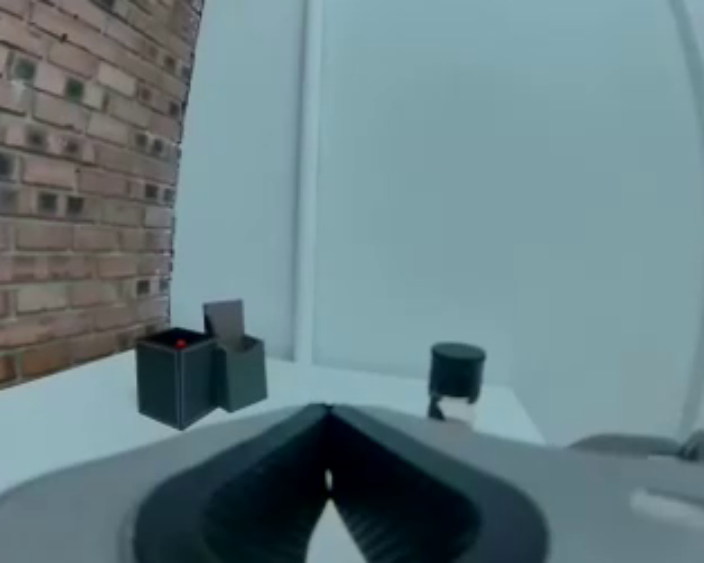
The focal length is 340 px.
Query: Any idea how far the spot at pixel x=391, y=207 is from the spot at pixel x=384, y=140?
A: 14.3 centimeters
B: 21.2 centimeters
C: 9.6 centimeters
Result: A
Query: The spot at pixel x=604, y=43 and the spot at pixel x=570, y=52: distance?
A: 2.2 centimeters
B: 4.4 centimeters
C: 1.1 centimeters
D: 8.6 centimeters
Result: D
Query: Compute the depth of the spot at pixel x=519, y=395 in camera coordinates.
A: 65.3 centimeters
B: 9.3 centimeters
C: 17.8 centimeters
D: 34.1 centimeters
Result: A
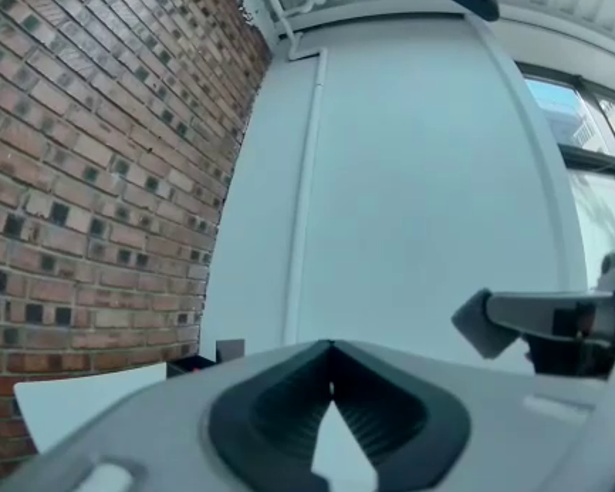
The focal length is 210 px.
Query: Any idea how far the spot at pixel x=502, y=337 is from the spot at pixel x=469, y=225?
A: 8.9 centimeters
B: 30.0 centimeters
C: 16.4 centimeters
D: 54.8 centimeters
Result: D
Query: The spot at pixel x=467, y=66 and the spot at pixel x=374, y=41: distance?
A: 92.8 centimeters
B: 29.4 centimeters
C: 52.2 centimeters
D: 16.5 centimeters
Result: C
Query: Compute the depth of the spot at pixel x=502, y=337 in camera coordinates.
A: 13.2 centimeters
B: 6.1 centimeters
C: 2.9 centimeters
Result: A
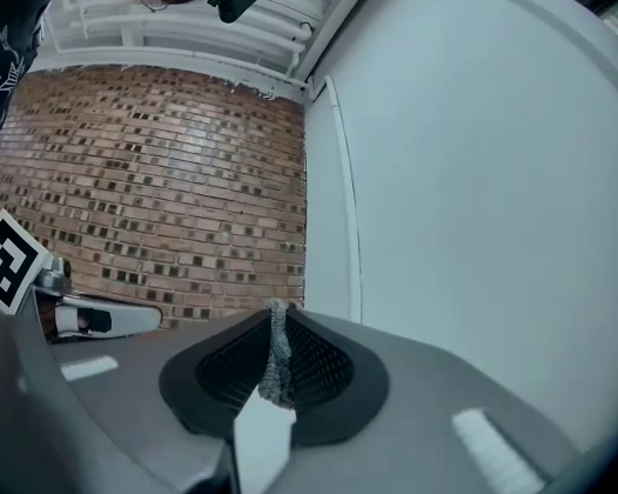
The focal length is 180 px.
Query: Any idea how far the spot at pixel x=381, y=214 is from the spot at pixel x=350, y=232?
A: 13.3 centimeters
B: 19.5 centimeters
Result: A
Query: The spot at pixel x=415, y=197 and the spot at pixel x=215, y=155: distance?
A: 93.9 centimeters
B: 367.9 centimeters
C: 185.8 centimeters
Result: A
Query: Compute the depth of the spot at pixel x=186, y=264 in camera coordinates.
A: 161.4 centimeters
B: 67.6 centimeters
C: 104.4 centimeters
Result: B
